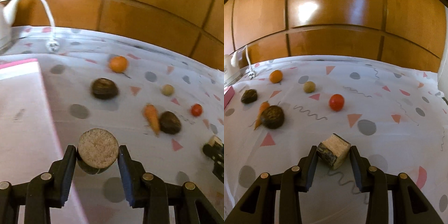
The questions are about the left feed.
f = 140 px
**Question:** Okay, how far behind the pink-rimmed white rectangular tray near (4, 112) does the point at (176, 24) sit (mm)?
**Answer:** 240 millimeters, approximately.

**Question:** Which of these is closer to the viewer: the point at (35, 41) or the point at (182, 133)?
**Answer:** The point at (182, 133) is closer to the camera.

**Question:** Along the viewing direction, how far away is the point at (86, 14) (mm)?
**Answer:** Somewhere near 370 millimeters.

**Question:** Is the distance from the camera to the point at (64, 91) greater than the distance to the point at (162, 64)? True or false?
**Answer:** false

